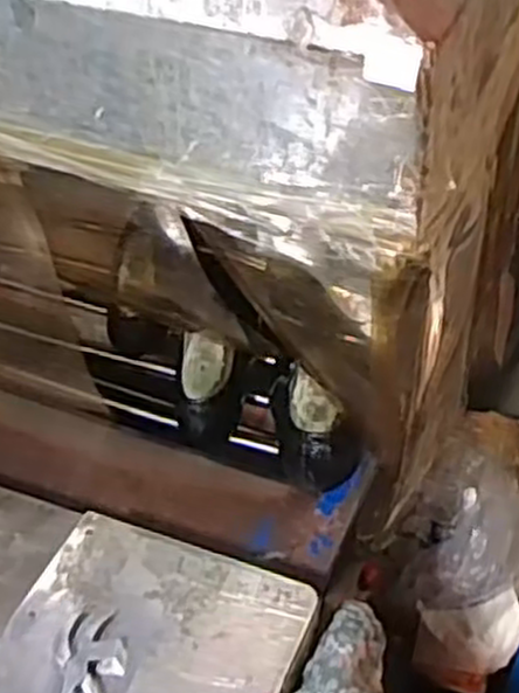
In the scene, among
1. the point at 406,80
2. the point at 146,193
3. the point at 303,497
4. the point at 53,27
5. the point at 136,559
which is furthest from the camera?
the point at 303,497

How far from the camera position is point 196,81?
0.570 metres

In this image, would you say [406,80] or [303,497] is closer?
[406,80]

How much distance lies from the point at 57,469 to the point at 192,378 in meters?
0.159

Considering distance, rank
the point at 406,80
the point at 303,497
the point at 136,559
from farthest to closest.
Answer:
the point at 303,497 > the point at 136,559 > the point at 406,80

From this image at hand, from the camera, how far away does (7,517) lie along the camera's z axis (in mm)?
806

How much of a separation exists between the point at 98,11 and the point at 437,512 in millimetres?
945

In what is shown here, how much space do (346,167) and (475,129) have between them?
0.128 meters

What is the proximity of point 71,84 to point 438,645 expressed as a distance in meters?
0.794

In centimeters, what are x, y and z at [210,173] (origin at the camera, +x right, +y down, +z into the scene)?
(-3.2, -11.9, 63.2)

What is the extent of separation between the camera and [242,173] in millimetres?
617

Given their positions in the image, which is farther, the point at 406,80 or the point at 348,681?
the point at 348,681

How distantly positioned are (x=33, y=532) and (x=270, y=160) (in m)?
0.393

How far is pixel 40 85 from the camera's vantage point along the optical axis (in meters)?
0.630

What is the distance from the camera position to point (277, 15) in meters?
0.514

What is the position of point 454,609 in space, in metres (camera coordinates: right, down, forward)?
(0.248, 0.335, 1.121)

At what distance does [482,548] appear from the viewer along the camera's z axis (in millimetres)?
1080

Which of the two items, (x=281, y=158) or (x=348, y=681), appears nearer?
(x=281, y=158)

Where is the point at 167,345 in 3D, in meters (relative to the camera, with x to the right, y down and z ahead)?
(-0.101, -0.001, 1.026)

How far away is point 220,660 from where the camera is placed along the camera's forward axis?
69.1cm

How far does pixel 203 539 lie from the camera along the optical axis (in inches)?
34.05

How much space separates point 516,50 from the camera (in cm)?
72.0

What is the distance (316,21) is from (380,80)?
0.156 ft
